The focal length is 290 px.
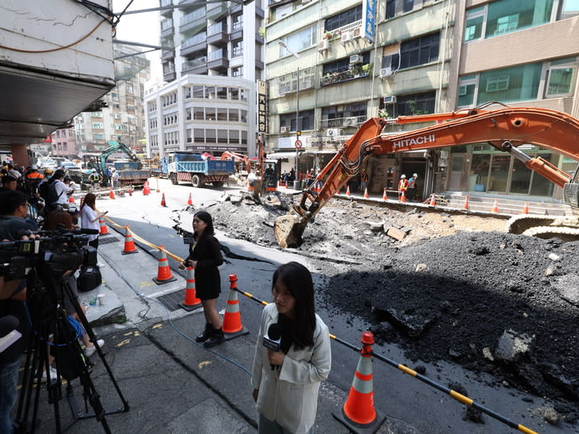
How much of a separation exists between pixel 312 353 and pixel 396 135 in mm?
7255

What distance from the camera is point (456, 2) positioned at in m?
16.5

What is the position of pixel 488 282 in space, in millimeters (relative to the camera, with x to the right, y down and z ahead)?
(3562, 1181, 5084)

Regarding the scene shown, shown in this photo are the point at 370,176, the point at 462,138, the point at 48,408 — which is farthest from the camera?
the point at 370,176

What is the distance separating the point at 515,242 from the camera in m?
5.95

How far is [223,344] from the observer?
4086mm

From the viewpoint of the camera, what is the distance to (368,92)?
2111 centimetres

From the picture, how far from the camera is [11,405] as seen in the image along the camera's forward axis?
7.29ft

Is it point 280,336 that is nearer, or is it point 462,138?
point 280,336

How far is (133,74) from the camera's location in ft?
30.4

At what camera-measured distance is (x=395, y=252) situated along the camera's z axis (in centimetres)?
864

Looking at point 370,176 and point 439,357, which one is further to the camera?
point 370,176

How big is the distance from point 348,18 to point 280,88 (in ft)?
26.8

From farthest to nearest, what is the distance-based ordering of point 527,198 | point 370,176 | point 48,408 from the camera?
point 370,176, point 527,198, point 48,408

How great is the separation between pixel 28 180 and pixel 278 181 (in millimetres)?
14314

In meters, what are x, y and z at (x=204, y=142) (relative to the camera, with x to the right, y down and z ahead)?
(-11.92, -10.58, 41.16)

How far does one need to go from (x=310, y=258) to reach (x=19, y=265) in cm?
696

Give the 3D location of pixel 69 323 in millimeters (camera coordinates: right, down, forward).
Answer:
(-2016, 979, 2711)

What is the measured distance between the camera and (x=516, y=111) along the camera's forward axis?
6.41 meters

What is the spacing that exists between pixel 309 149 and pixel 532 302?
20.9m

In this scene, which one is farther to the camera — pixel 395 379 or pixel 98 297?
pixel 98 297

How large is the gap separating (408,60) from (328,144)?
25.6 feet

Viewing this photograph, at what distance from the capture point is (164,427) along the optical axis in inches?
109
